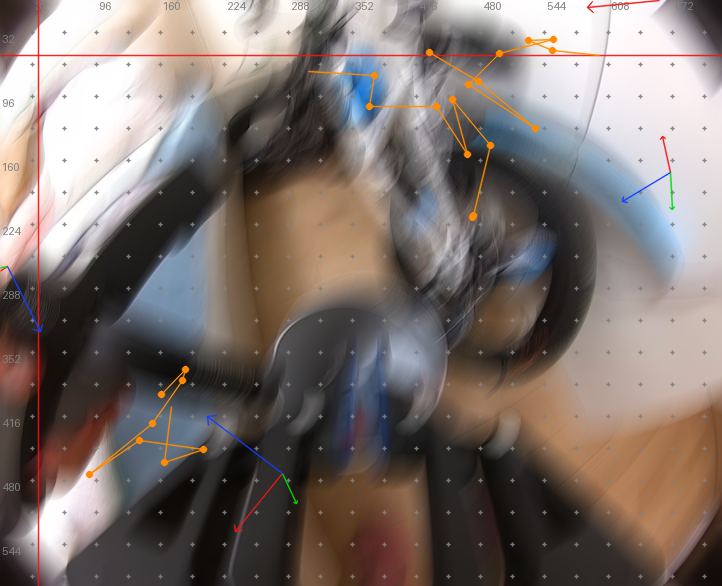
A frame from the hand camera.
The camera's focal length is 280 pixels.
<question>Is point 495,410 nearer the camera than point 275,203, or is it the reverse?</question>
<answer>Point 495,410.</answer>
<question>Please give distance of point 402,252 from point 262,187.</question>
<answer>737 millimetres.</answer>
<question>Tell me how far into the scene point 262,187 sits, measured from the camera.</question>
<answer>1023 millimetres.</answer>
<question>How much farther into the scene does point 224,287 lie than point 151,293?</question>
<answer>230 millimetres.</answer>
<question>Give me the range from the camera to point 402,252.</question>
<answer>589 millimetres.</answer>
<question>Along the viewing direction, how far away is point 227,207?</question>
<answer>672 millimetres.</answer>
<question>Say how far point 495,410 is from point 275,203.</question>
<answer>950 millimetres.</answer>
